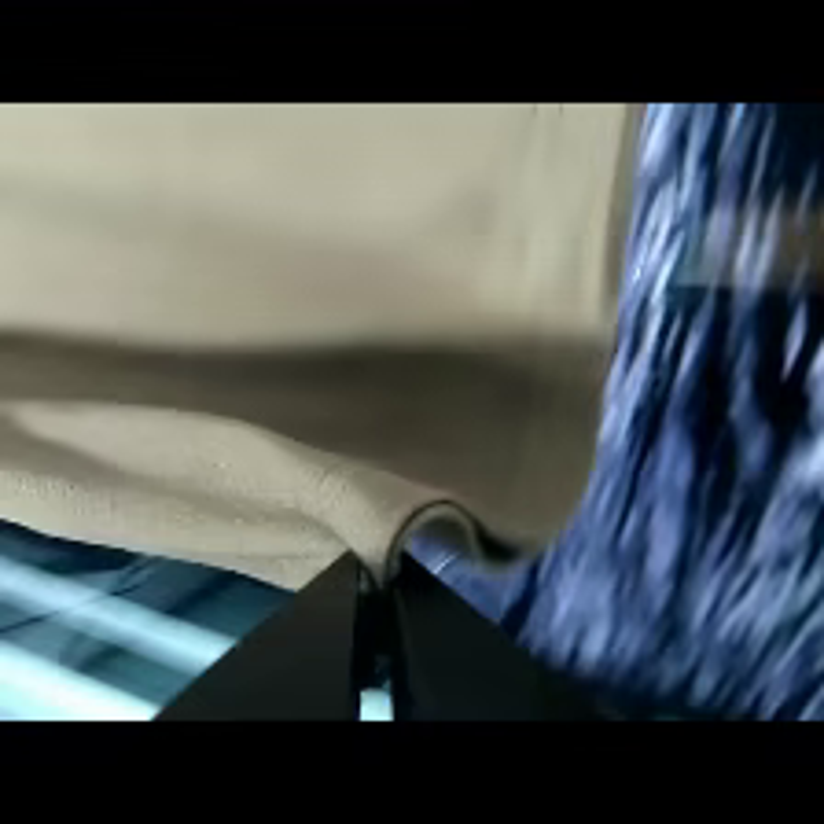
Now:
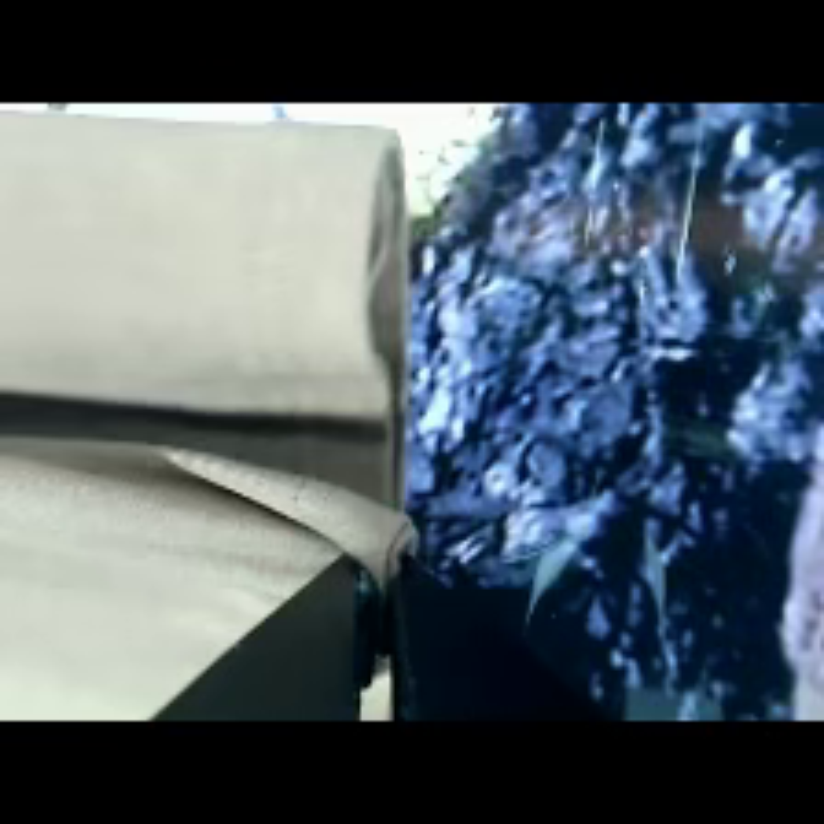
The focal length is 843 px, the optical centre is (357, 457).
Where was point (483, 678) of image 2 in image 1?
on the gripper
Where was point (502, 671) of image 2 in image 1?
on the gripper
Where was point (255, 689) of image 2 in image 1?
on the gripper
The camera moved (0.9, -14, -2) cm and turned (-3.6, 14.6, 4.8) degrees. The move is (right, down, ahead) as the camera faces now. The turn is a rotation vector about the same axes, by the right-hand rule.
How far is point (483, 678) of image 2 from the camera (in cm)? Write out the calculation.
Match in image 1: it moves with the camera, so can't triangulate
Depth by eye ~ 13.6 cm
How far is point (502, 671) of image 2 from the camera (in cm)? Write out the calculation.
Match in image 1: it moves with the camera, so can't triangulate
Depth by eye ~ 13.8 cm
